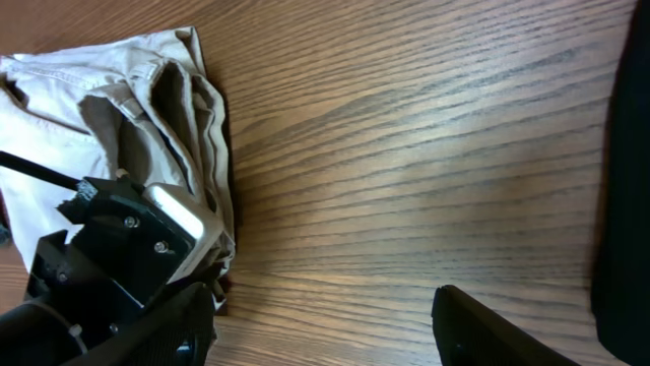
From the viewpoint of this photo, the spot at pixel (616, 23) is 15.2 centimeters away.
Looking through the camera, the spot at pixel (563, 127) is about 16.6 centimeters away.
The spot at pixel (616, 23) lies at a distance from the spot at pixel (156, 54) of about 29.6 centimeters.
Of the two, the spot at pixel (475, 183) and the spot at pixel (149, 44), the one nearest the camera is the spot at pixel (475, 183).
